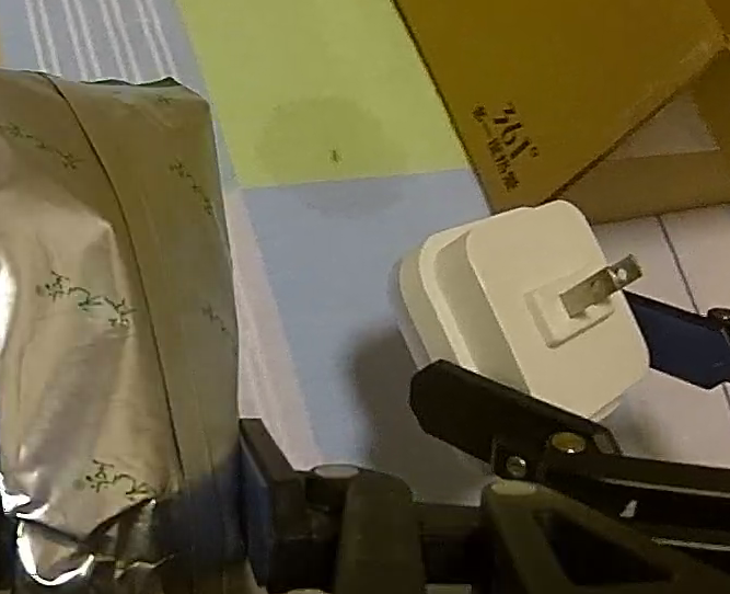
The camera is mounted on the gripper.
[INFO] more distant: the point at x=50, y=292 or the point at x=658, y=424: The point at x=658, y=424
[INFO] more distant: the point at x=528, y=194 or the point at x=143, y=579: The point at x=528, y=194
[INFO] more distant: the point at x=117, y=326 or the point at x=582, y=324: The point at x=582, y=324
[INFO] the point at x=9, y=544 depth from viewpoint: 4.0 in
